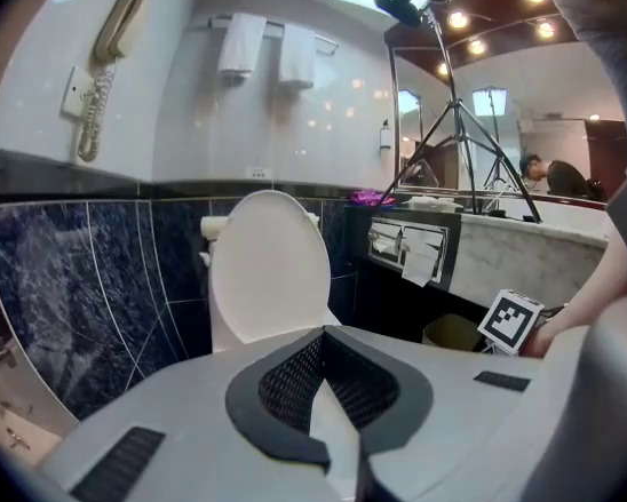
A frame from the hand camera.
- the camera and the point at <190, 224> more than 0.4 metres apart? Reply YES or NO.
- YES
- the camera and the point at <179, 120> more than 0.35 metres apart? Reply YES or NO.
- YES
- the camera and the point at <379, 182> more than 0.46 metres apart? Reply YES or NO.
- YES
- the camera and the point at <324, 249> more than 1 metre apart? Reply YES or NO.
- NO
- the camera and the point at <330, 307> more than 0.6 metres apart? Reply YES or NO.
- YES
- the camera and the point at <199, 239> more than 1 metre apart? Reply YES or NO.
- NO
